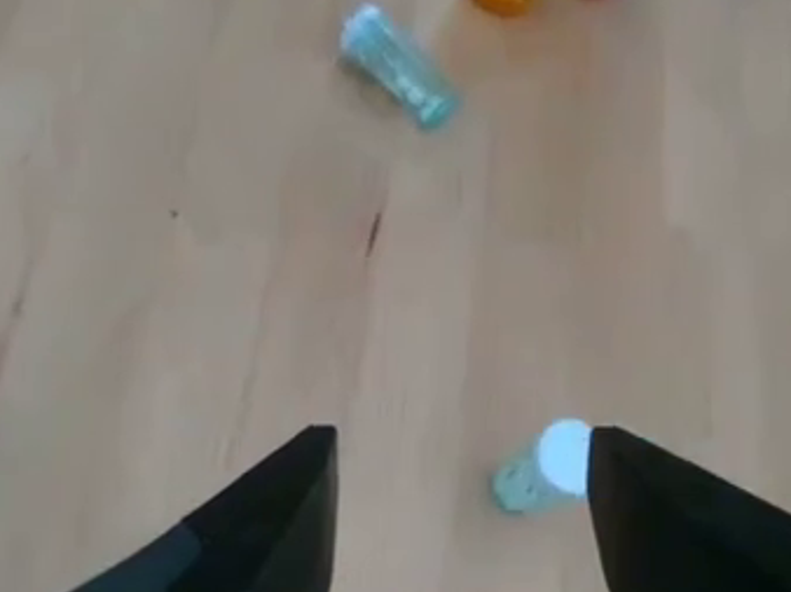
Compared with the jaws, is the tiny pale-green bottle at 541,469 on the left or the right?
right

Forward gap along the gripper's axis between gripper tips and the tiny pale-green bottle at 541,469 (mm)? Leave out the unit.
132

